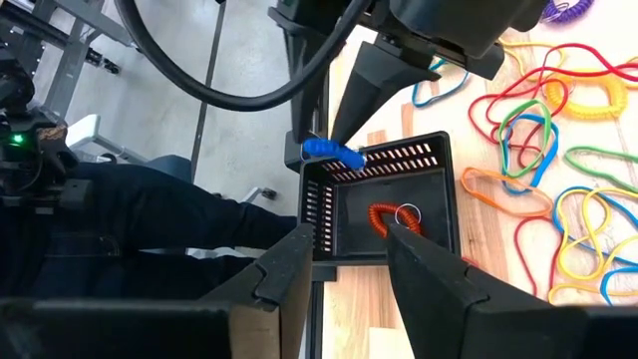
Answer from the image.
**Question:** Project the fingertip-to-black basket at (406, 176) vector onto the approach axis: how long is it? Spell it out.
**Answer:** Two hundred twenty-six millimetres

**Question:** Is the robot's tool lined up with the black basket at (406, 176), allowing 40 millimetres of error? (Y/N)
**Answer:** N

